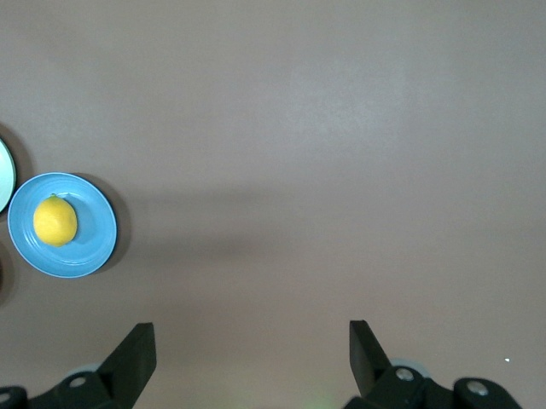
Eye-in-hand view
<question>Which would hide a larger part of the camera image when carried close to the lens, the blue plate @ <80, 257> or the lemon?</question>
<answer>the blue plate</answer>
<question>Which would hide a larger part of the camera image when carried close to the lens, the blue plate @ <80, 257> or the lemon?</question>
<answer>the blue plate</answer>
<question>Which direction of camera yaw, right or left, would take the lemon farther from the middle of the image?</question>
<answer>right</answer>
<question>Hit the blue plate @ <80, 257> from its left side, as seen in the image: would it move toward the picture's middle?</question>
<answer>yes</answer>
